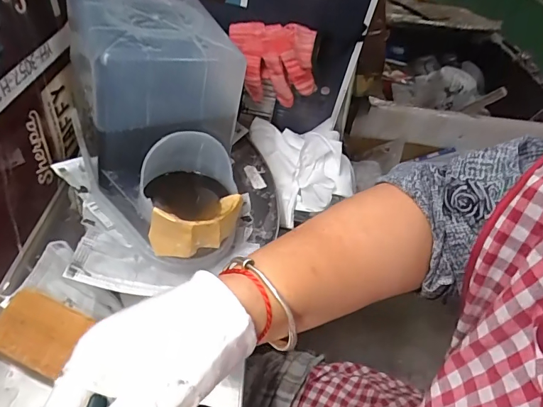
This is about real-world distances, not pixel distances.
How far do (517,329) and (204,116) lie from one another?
294 mm

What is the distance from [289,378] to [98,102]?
393 millimetres

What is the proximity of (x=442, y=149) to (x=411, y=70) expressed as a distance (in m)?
0.59

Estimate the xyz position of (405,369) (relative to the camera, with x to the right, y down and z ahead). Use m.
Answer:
(0.407, 0.502, 1.222)

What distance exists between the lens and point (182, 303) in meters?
0.21

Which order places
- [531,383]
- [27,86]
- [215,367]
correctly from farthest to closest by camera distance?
[27,86] → [531,383] → [215,367]

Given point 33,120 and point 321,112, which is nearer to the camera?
point 33,120

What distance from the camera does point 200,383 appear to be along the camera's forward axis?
0.18m

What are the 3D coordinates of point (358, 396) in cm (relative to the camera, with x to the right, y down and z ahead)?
(10.4, 22.9, 47.9)

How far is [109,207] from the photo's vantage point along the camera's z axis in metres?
0.39

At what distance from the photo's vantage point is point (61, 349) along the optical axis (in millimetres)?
335

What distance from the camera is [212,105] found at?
0.38 m

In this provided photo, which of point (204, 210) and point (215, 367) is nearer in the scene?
point (215, 367)

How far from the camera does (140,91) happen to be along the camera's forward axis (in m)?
0.34

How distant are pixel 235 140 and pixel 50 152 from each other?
210mm

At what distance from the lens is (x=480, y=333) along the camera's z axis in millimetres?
248

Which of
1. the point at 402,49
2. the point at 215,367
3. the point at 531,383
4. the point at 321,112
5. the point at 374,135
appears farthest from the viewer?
the point at 402,49

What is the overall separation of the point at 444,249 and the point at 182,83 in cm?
25.2

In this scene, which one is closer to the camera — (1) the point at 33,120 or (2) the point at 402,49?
(1) the point at 33,120

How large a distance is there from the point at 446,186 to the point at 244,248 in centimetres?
19.0

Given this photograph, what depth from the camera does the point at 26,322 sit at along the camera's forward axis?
0.35 metres

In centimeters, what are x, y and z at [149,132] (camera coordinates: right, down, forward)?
(-11.0, -6.4, 36.3)
